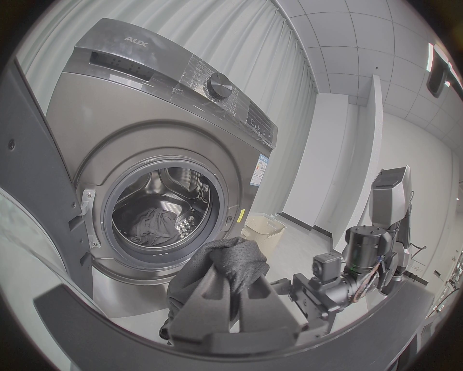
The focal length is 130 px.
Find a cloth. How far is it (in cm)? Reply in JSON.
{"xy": [155, 227], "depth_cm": 41.1}
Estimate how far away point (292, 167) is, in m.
2.061
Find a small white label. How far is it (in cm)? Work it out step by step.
Pixel: (262, 161)
Edge pixels: (254, 185), (264, 156)
Apparent span = √((264 - 254)² + (185 - 156)²) = 31 px
Real span ≈ 11.5 cm
Distance = focal length · real span / apparent span = 130 · 11.5 / 31 = 48.2 cm
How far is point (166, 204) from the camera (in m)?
0.560
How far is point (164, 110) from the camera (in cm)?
19.0
